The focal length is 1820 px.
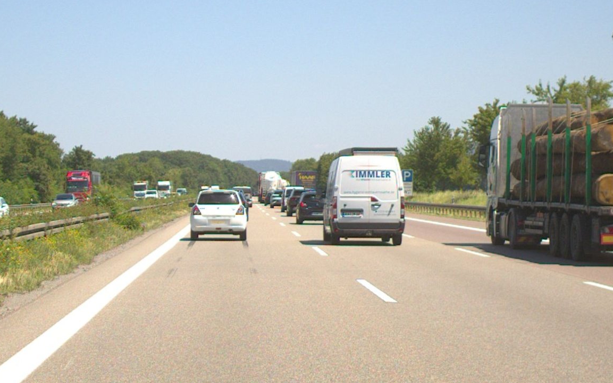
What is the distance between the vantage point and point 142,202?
71.8m

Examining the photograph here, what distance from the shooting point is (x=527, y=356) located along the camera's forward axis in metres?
16.7

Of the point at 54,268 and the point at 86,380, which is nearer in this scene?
the point at 86,380

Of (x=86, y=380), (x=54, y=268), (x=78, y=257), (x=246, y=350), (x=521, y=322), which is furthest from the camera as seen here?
(x=78, y=257)

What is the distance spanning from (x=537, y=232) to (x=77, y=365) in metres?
31.9

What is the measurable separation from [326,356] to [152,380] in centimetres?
245

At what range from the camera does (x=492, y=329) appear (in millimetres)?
19978

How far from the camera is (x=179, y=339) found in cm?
1835

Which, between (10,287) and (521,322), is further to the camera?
(10,287)

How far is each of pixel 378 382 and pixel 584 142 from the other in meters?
27.0

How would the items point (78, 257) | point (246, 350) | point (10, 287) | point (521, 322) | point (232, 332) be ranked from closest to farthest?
point (246, 350) < point (232, 332) < point (521, 322) < point (10, 287) < point (78, 257)

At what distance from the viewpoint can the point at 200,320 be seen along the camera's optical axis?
20.9 meters

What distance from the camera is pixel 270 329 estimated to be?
1956 cm

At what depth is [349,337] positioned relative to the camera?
1872 cm

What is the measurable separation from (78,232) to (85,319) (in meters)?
23.0

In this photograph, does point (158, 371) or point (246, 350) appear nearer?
point (158, 371)

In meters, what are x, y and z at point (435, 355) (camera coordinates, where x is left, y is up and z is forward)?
(-1.18, -1.49, 16.73)

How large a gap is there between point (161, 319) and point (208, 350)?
12.9 feet

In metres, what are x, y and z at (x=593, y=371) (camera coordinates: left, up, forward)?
(-2.43, -1.52, 15.46)

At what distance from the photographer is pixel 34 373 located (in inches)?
586

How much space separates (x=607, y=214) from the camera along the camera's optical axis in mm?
38307

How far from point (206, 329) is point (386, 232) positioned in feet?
97.7

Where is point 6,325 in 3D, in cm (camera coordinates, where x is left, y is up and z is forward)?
(329, -146, 1990)
